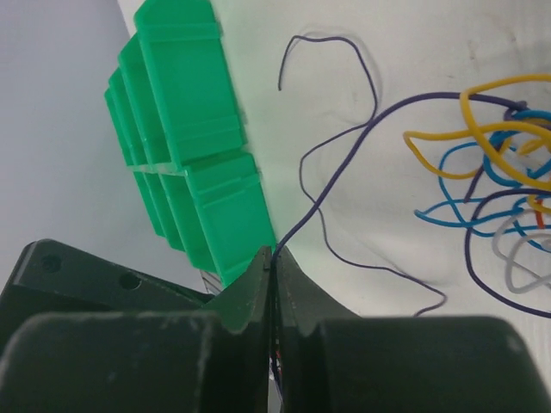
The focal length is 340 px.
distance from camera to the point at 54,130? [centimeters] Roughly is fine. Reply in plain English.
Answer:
From the lens, the point at 54,130 is about 63 centimeters away.
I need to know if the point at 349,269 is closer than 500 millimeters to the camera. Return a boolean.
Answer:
True
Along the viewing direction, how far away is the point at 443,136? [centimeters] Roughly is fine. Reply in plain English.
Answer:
The depth of the point at 443,136 is 18 centimeters.
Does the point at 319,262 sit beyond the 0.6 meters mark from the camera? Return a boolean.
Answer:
False
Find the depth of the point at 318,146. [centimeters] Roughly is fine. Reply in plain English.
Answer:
From the lens, the point at 318,146 is about 27 centimeters away.
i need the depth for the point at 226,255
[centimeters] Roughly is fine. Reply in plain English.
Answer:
Seen from the camera, the point at 226,255 lies at a depth of 35 centimeters.
